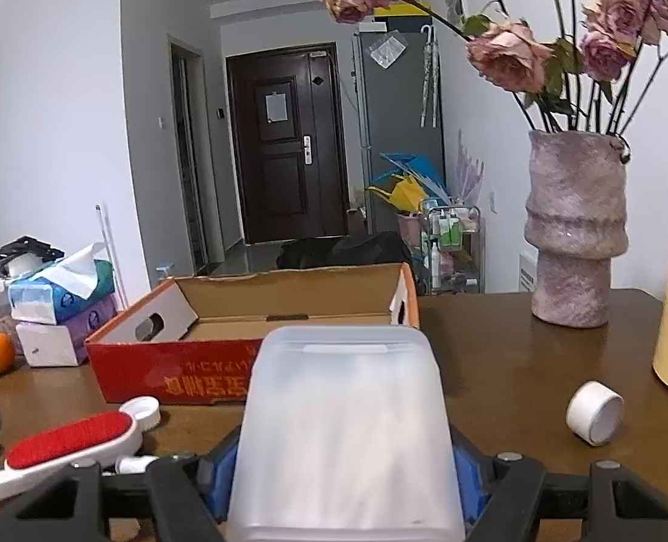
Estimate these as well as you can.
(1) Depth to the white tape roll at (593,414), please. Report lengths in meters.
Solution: 0.280 meters
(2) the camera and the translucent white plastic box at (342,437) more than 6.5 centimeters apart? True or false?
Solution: true
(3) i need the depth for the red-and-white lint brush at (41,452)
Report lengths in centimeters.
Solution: 29.5 centimeters
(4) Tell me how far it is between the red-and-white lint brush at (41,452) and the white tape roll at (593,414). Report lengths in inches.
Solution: 17.2 inches
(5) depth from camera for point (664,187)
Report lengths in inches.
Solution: 25.2 inches
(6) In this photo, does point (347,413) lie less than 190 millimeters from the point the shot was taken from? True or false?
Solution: true
